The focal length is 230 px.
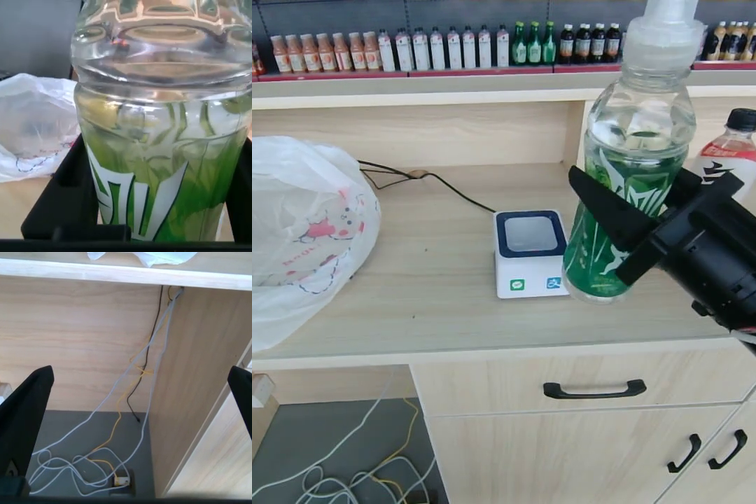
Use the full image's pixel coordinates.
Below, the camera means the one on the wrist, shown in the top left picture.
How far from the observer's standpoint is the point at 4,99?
57.3 cm

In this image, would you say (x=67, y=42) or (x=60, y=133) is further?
(x=67, y=42)

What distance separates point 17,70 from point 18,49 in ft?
0.273

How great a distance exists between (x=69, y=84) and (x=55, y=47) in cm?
31.8

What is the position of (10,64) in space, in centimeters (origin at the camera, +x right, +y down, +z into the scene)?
(-45.5, -24.3, 94.4)

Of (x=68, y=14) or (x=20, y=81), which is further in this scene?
(x=68, y=14)

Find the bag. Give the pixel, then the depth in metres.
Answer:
(10,134), 0.593 metres

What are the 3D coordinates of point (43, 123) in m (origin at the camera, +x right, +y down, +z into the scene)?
(-0.225, -0.007, 0.645)

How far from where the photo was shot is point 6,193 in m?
0.397

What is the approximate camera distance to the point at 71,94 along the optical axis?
2.023ft

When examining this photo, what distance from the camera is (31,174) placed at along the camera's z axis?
1.410ft

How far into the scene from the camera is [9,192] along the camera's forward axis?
400 mm

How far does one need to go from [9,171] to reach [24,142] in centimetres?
16.8

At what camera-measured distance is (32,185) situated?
1.404 ft

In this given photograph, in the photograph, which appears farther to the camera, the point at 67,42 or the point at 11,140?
the point at 67,42

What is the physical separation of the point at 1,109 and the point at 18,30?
0.495m

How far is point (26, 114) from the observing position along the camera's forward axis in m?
0.630

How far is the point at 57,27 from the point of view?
2.777 ft
